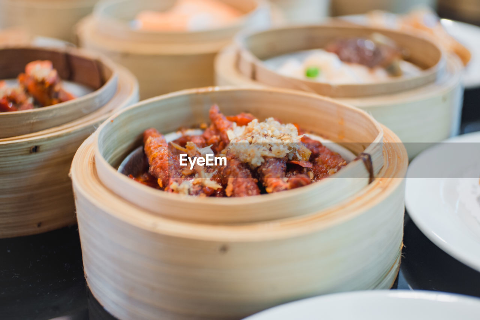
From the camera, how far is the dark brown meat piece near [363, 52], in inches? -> 20.0in.
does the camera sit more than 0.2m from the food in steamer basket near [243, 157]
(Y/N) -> Y.
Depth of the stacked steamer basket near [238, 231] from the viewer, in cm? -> 27.6cm.
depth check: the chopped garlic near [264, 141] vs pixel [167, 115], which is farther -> Pixel [167, 115].
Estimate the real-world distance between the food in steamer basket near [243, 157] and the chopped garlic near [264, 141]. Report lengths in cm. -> 1.4cm.
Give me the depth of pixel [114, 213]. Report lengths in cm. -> 28.6cm.
